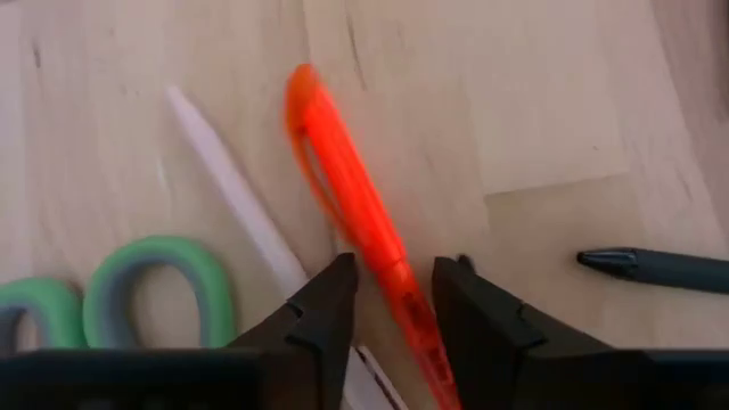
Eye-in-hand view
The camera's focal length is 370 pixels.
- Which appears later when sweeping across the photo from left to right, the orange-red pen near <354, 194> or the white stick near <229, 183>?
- the orange-red pen
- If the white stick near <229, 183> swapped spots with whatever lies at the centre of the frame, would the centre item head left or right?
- left
